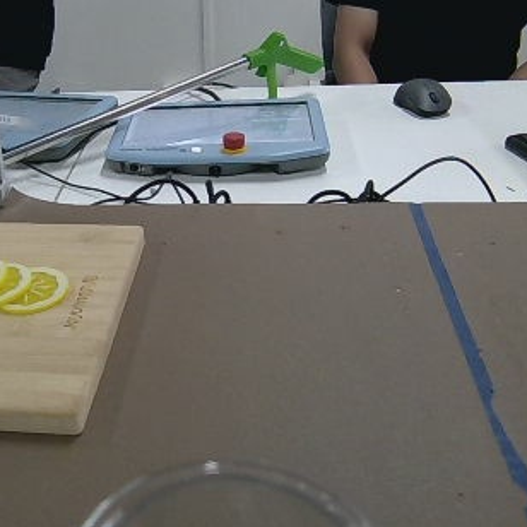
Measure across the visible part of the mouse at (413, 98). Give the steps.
Physical size ≈ 8.4 cm
Edges: (394, 98), (450, 98)
Size in the image = 450 - 394 = 56 px
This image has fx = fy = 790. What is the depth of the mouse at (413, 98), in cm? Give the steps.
Distance = focal length × physical size / size in the image = 790 × 8.4 / 56 = 118.5 cm
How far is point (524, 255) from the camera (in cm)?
61.4
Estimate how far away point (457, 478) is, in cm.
41.3
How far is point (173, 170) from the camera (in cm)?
103.1
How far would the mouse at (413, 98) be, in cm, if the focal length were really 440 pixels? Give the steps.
Distance = focal length × physical size / size in the image = 440 × 8.4 / 56 = 66.0 cm
